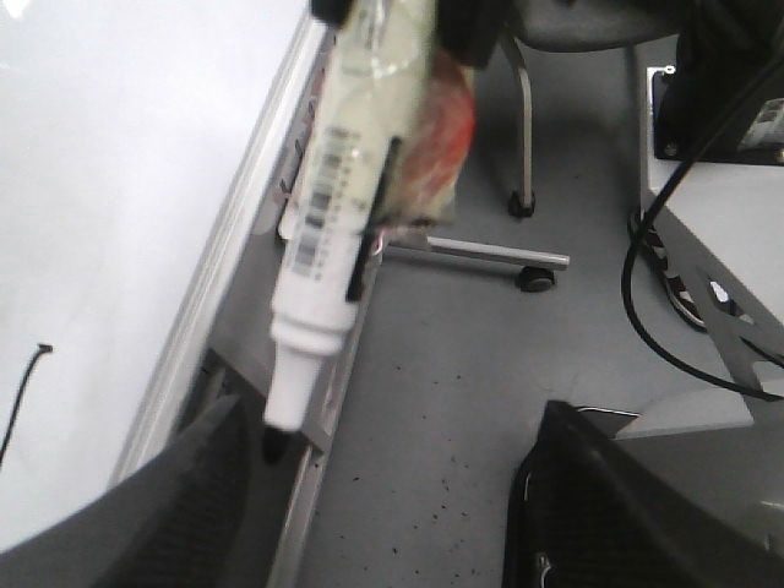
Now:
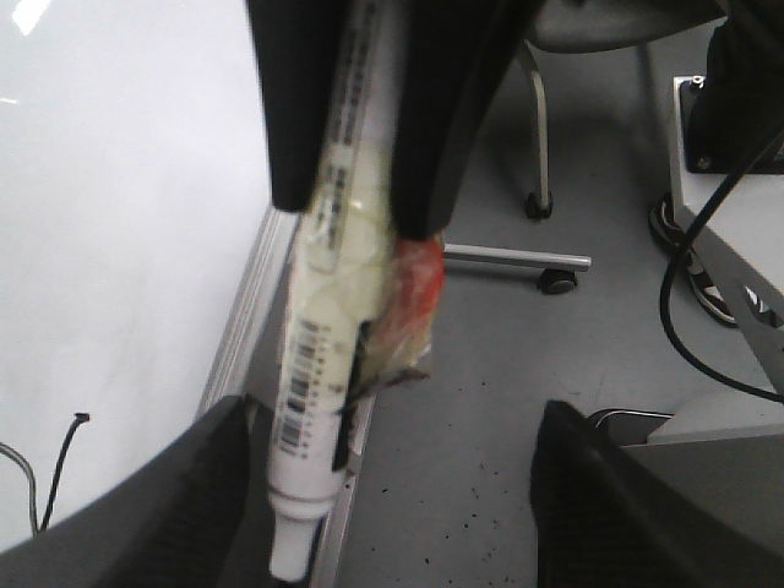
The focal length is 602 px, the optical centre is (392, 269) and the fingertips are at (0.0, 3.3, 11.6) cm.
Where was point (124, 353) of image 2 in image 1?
[90, 290]
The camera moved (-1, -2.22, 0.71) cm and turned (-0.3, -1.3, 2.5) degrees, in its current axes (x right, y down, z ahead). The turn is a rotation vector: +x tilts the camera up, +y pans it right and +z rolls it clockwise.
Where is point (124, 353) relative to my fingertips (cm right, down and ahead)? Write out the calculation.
In image 1: (90, 290)
Lens distortion: small
Without the rotation = (90, 290) rotated by (0.3, 1.3, -2.5) degrees = (108, 299)
Parallax in y = 299 − 353 = -54 px
Pixels from centre = 299 − 269 = 30 px
Depth = (focal length × move down − pixels from centre × move ahead) ÷ parallax = (602 × (-2.22) − 30 × 0.71) ÷ (-54) = (-1336.44 − 21.3) ÷ (-54) = -1357.74 ÷ (-54) = 25.1 cm
Right of the camera = (x − centre x) × depth ÷ focal length = (124 − 392) × 25.1 ÷ 602 = -11.2 cm
Down from the camera = (y − centre y) × depth ÷ focal length = (353 − 269) × 25.1 ÷ 602 = 3.5 cm
Offset = (right, down, depth) − fingertips = (-11.2, 3.5, 25.1) − (0.0, 3.3, 11.6) = (-11.2, 0.2, 13.5) cm
Would closing now pinch that exact spot? no
